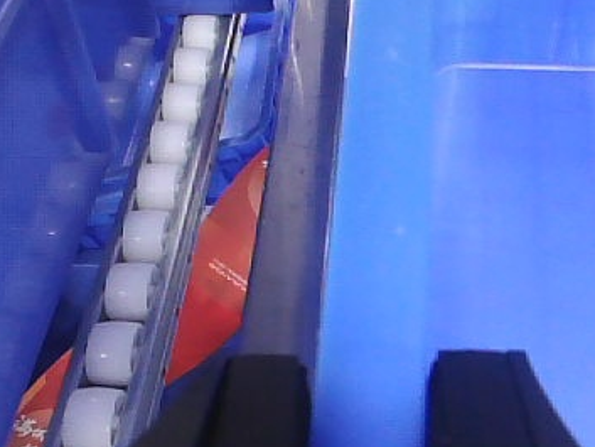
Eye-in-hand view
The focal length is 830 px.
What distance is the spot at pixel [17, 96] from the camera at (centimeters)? 34.3 cm.
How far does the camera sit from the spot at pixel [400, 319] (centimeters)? 12.7 cm.
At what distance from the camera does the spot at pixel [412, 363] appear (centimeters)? 11.9 cm.
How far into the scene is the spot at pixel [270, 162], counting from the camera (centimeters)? 36.4 cm.
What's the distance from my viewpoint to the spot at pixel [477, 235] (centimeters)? 31.2 cm.
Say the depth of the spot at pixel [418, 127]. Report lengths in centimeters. 15.8 cm.
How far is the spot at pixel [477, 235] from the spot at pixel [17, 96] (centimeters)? 19.3 cm.
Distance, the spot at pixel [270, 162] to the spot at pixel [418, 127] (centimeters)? 20.9 cm.
